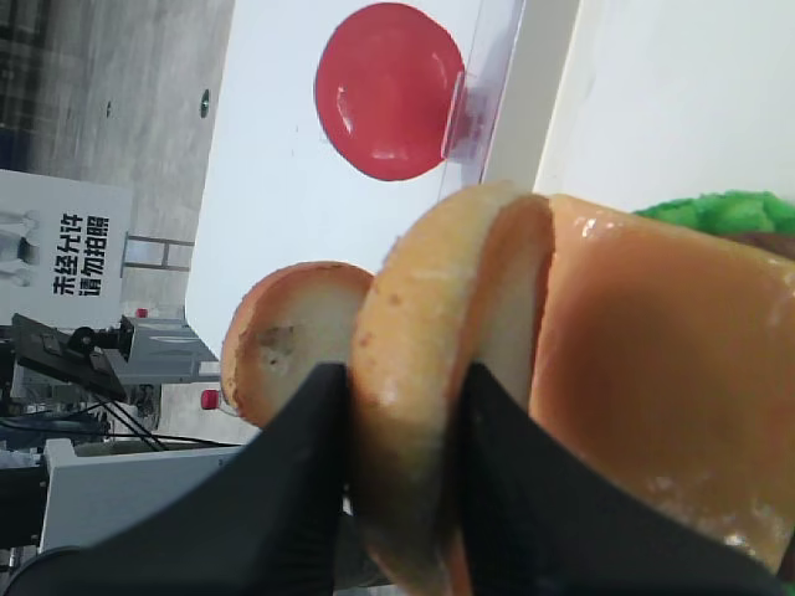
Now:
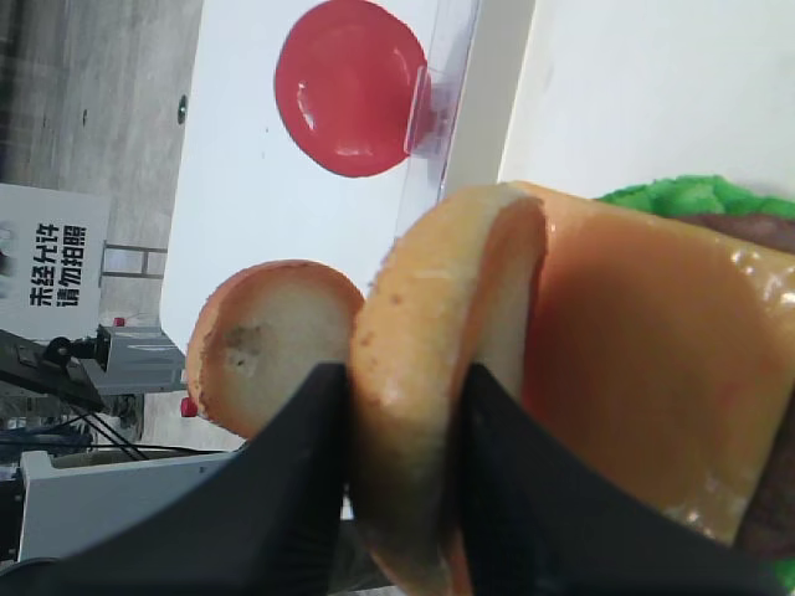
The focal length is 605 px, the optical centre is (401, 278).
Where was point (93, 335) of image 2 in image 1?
[117, 326]
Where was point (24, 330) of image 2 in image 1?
[46, 318]
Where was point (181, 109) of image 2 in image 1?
[204, 103]
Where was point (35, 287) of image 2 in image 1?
[58, 276]
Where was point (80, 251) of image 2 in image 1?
[102, 241]
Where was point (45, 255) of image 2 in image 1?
[68, 244]
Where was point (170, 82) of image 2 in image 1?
[194, 76]
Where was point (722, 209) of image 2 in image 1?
[771, 226]
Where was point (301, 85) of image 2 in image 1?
[340, 89]
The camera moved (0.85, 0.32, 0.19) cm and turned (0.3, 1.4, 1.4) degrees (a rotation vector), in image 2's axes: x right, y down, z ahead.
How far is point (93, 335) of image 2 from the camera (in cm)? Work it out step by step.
Match in image 1: (117, 326)
Lens distortion: small
With the camera's turn undone = (117, 326) rotated by (-0.3, -1.4, -1.4) degrees = (100, 337)
Parallax in x = 100 - 93 = 7 px, too small to triangulate
Depth by eye ≈ 113.3 cm
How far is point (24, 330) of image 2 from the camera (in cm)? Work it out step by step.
Match in image 1: (46, 318)
Lens distortion: small
With the camera's turn undone = (46, 318) rotated by (-0.3, -1.4, -1.4) degrees = (27, 331)
Parallax in x = 27 - 24 = 3 px, too small to triangulate
Depth by eye ≈ 241.2 cm
